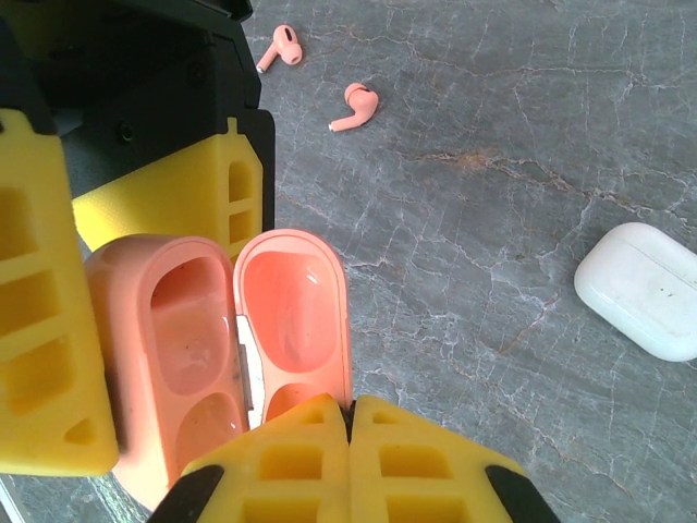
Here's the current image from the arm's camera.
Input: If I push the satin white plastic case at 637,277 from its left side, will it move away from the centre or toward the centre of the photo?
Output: away from the centre
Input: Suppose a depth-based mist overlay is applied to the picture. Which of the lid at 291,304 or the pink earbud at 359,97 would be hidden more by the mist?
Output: the pink earbud
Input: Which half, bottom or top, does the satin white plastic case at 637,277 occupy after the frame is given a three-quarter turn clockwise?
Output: top
